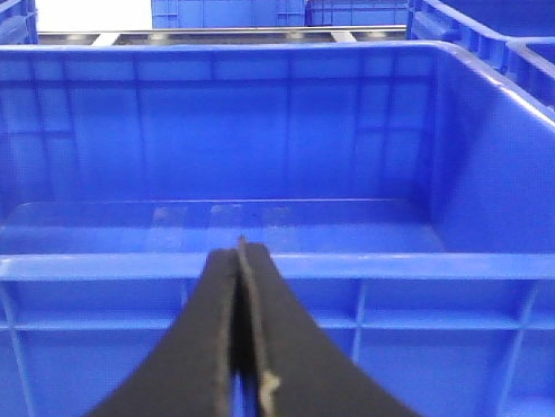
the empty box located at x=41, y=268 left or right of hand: left
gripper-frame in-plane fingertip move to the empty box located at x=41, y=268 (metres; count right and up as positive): (-0.072, -0.048)
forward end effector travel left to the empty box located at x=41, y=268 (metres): 0.079
